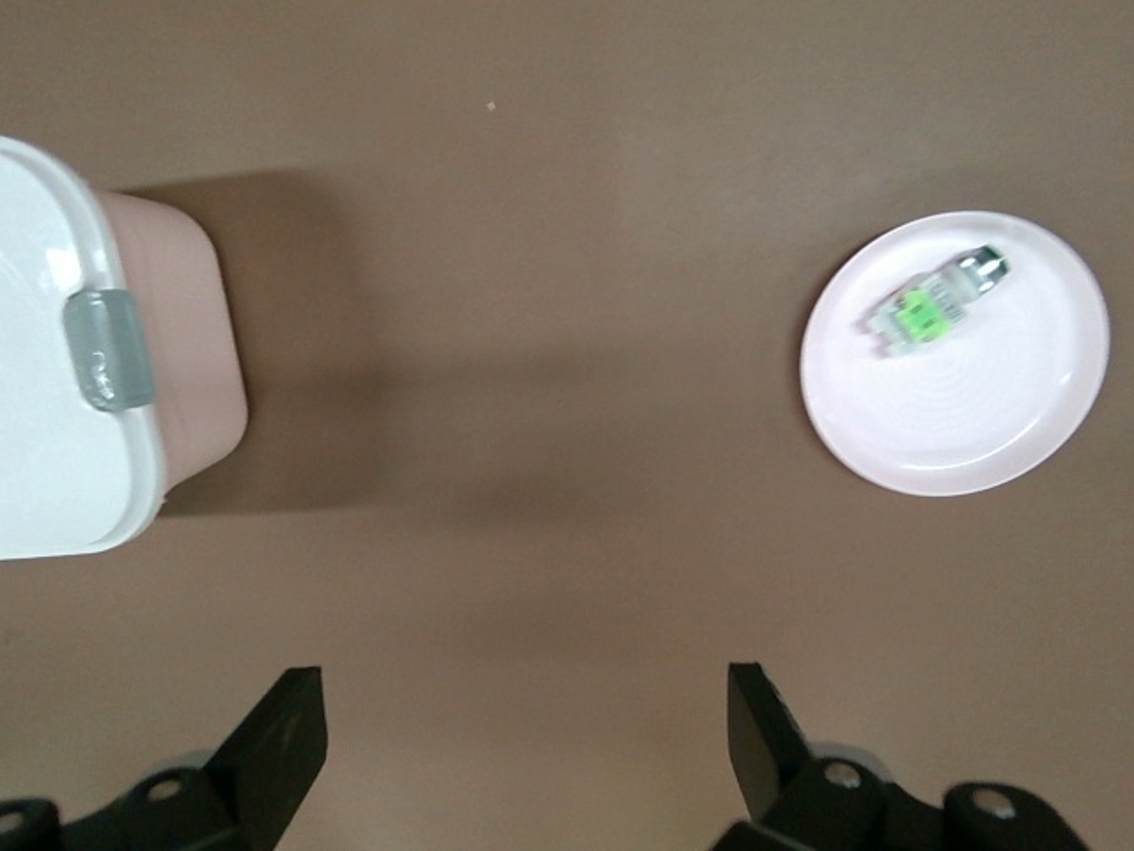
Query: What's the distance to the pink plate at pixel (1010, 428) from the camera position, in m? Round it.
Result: 0.46 m
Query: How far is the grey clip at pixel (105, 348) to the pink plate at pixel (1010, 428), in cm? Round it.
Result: 56 cm
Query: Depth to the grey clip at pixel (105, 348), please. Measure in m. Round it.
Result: 0.37 m
